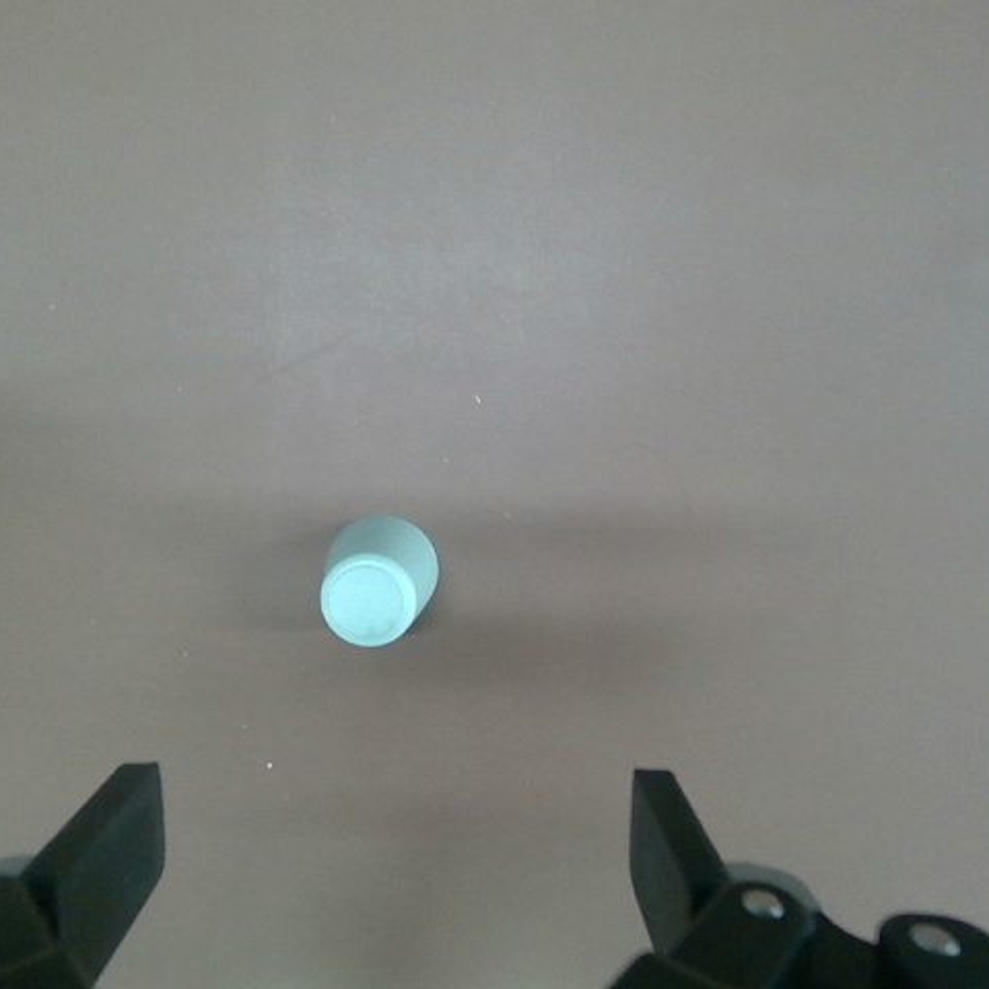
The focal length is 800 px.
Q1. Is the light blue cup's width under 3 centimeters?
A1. No.

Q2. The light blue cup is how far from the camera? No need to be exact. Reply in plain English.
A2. Along the camera's viewing axis, the light blue cup is 46 centimeters out.

